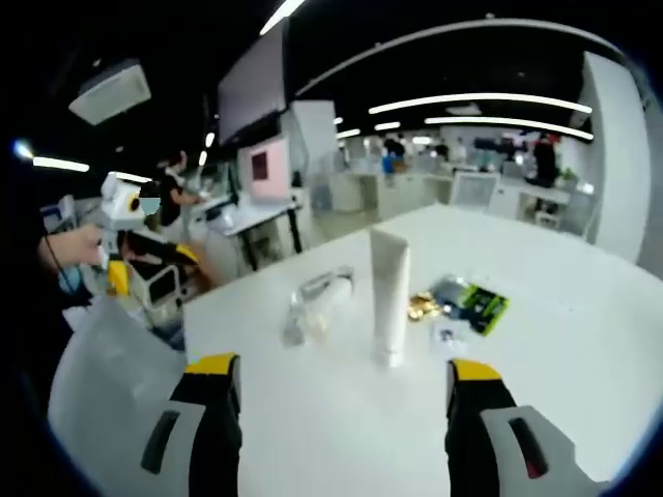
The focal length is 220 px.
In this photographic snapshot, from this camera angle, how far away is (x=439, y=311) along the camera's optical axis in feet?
1.183

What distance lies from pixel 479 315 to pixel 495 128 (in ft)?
15.991

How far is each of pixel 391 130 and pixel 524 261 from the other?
17.169 ft

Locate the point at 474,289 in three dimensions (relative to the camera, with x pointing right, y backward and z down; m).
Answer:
(0.265, -0.392, 0.062)

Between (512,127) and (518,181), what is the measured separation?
6.255 ft

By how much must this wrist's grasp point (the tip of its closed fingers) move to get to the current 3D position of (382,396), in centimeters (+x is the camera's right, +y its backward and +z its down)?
(3.6, -10.8, 11.7)

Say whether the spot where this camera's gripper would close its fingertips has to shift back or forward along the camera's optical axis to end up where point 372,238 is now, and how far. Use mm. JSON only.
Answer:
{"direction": "forward", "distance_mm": 106}

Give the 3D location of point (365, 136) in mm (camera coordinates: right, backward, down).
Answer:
(489, -4797, -3028)

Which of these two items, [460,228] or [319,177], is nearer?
[460,228]

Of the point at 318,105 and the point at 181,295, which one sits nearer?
the point at 181,295

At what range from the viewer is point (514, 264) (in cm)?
45.9

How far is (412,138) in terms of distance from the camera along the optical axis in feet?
14.623

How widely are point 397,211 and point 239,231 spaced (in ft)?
8.597

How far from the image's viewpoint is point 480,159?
3646mm

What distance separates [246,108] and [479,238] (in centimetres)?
92.0

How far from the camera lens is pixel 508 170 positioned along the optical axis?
2.712 metres

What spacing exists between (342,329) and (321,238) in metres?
2.652

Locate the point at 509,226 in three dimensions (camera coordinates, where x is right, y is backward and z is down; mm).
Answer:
(670, -712, -135)

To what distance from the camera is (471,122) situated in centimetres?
343.7

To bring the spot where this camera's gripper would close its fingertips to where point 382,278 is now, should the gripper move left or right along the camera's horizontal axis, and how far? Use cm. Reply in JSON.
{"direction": "right", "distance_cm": 2.9}

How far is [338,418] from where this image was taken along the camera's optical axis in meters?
0.212

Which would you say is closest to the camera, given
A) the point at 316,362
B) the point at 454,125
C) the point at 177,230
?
the point at 316,362

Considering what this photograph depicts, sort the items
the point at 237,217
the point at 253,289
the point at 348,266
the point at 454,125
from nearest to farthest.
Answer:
the point at 253,289
the point at 348,266
the point at 237,217
the point at 454,125

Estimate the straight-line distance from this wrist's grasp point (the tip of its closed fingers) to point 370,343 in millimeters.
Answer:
212

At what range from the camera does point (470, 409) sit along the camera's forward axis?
57 millimetres

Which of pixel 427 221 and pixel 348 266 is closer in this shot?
pixel 348 266

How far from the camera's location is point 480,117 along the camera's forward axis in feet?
10.628
